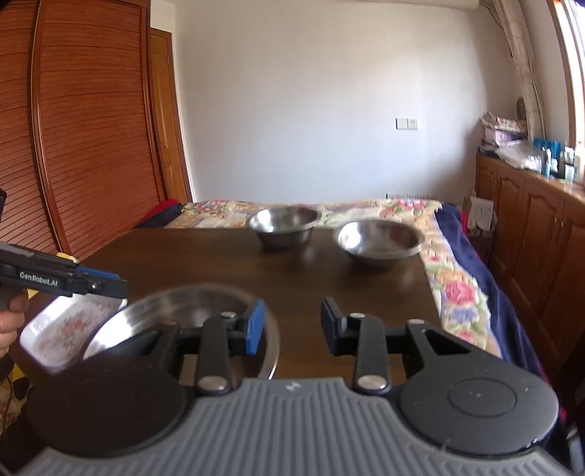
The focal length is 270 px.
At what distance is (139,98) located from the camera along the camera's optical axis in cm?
107.5

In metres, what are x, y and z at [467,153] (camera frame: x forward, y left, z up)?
(1.676, -1.314, 0.660)

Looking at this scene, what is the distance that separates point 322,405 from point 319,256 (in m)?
0.342

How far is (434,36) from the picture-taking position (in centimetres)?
135.0

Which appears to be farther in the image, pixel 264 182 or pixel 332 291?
pixel 264 182

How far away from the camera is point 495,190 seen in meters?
1.395

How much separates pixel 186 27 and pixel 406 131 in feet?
6.996

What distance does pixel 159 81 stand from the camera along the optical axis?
170.1 centimetres

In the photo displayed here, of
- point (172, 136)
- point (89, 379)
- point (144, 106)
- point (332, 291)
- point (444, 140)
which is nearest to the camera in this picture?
point (89, 379)

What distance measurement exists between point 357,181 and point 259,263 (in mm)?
1774

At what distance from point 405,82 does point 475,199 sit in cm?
98.0

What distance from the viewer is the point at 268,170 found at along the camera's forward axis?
7.020 feet

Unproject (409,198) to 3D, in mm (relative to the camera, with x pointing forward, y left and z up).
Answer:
(1958, -891, 321)

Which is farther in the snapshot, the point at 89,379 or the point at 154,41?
the point at 154,41

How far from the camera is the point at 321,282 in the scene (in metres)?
0.332

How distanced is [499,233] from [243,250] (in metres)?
1.669

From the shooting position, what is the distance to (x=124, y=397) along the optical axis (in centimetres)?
4.6

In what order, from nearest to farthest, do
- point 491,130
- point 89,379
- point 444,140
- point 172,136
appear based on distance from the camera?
point 89,379, point 491,130, point 444,140, point 172,136

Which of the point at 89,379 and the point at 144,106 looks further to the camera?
the point at 144,106

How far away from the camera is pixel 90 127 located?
82.3 cm

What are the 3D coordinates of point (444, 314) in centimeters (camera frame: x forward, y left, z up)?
(56.4, -36.1, -18.5)

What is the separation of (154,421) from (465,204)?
2.156 metres

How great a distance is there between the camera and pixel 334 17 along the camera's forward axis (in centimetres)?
147.5
